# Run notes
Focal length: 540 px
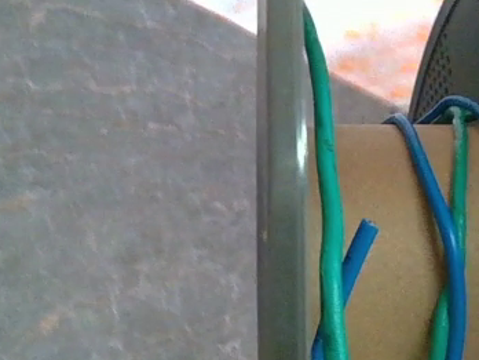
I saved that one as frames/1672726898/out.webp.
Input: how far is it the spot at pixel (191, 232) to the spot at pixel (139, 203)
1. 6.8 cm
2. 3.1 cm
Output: 1
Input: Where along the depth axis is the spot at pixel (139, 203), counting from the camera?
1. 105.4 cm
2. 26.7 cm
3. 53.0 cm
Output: 3
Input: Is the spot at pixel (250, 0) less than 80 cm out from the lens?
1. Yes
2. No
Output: 1
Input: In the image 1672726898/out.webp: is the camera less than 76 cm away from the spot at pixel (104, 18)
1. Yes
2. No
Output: 1
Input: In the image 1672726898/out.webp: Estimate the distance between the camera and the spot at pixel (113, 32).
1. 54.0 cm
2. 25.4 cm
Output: 1
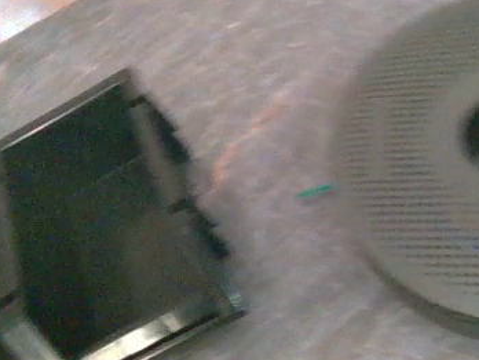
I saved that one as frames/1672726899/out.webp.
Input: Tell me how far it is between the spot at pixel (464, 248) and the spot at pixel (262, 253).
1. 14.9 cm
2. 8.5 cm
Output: 1
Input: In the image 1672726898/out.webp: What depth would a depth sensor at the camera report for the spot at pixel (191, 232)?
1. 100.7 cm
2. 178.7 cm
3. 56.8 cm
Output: 3
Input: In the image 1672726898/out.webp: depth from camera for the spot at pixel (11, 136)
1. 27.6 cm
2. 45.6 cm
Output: 2
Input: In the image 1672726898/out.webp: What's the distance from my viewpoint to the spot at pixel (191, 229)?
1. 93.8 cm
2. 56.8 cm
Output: 2
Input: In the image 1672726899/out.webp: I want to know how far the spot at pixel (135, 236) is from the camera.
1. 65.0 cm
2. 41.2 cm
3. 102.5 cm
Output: 2
